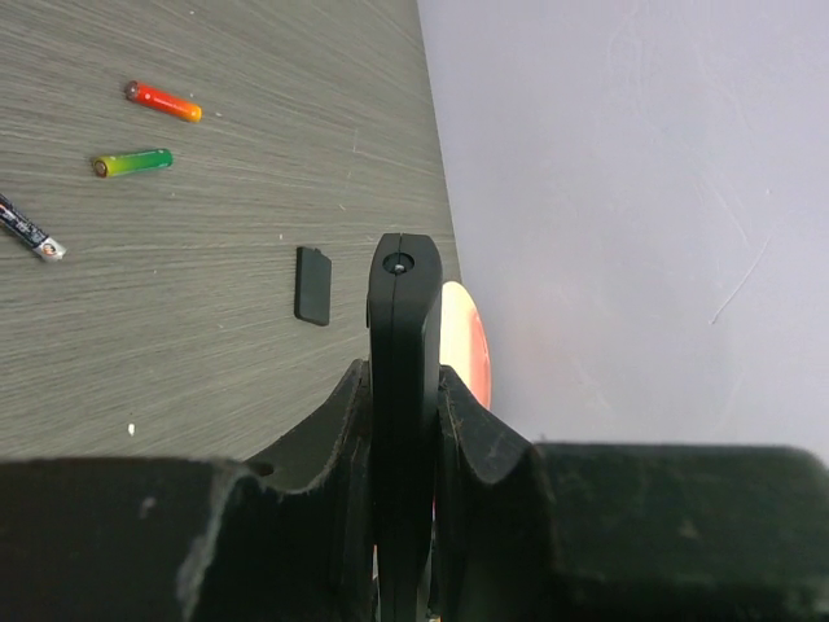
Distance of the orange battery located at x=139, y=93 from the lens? 0.270 metres
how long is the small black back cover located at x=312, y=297 0.059 metres
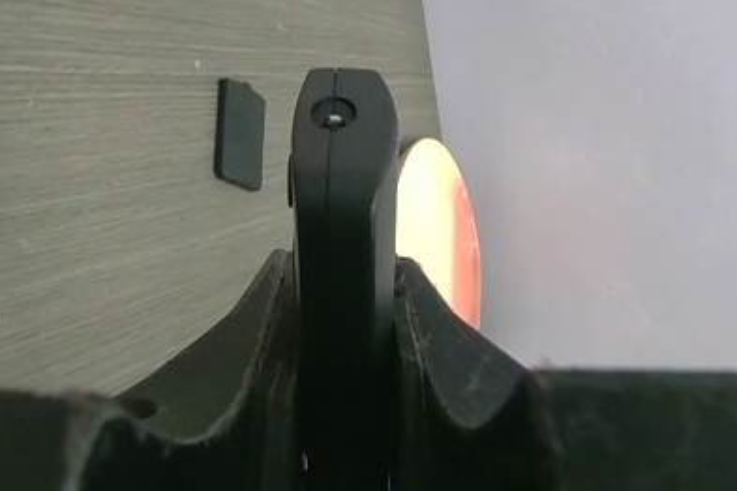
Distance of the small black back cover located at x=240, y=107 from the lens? 0.411 metres
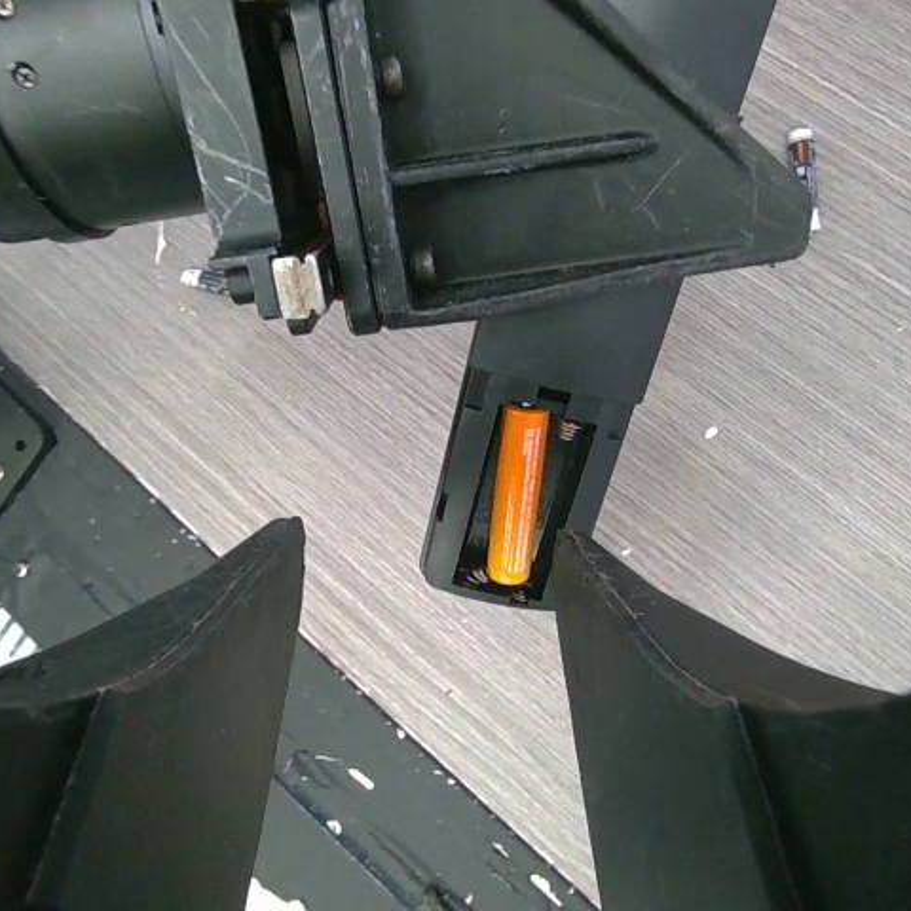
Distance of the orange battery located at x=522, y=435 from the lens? 0.159 metres
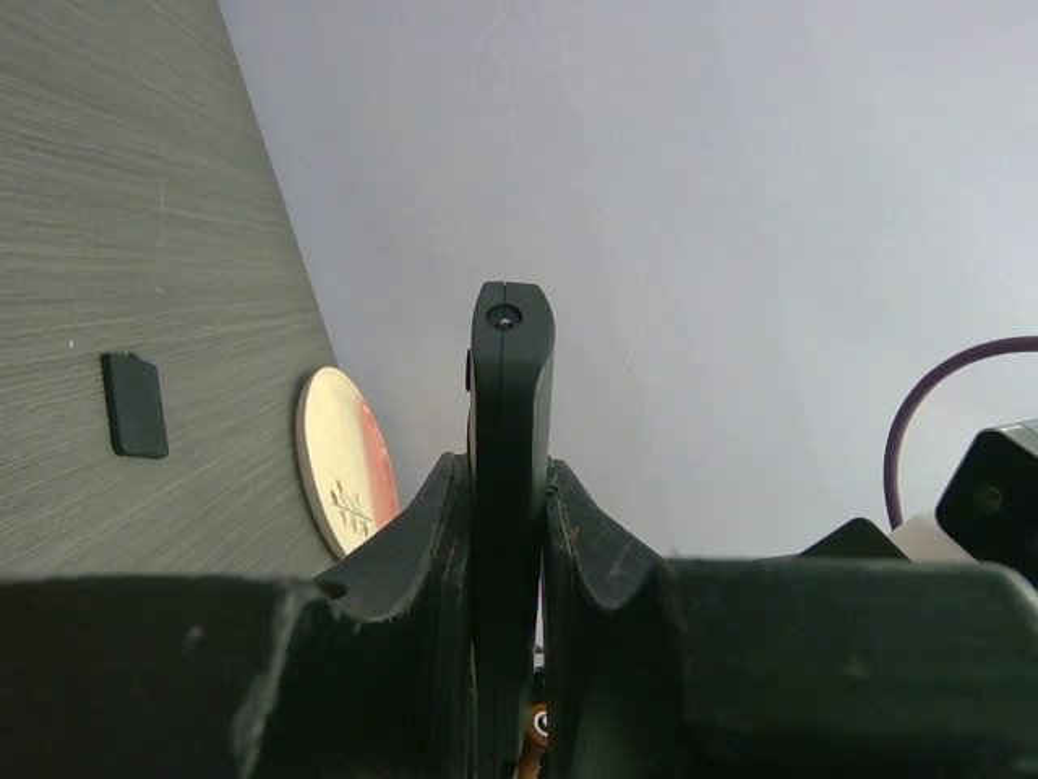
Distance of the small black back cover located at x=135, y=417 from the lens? 0.345 metres
